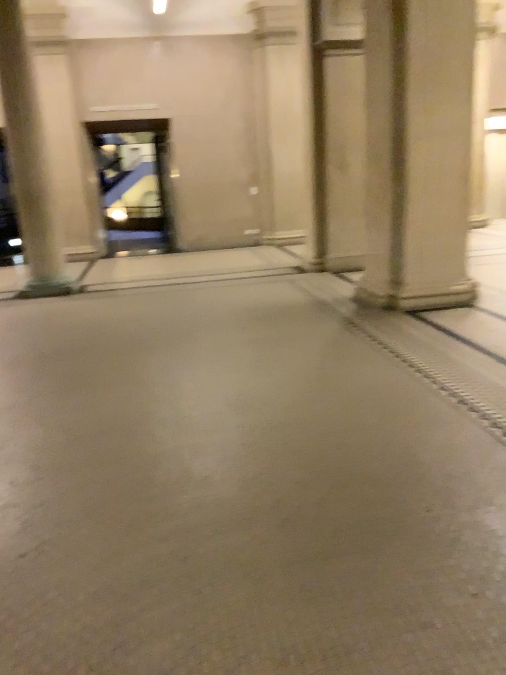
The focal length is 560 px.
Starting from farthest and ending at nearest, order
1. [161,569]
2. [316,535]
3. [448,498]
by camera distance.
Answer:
1. [448,498]
2. [316,535]
3. [161,569]

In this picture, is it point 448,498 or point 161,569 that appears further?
point 448,498

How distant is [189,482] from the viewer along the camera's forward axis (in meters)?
2.88

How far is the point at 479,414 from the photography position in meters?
3.48

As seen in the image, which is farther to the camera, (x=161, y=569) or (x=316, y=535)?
(x=316, y=535)

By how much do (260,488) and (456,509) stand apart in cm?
91

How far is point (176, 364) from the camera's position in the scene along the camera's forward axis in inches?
186

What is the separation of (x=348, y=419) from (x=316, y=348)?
1456mm

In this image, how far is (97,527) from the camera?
8.34 feet

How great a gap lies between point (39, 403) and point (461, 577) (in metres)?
3.02

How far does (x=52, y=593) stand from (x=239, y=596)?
2.36 ft

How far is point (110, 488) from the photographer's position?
286 cm

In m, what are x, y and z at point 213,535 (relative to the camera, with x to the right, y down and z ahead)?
(-0.17, 0.89, 2.45)

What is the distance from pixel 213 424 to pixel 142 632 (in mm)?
1683

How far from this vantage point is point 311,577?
216 cm

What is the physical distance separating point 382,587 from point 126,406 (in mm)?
2310

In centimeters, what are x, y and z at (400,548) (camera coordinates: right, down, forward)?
(60, 89, 229)

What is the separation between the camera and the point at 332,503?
2.63m

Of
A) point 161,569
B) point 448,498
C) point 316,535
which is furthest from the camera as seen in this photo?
point 448,498

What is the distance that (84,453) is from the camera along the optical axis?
10.6 feet

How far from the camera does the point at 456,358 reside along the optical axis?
4.45 m

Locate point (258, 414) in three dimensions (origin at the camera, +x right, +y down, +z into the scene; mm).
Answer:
(42, 548, 3682)
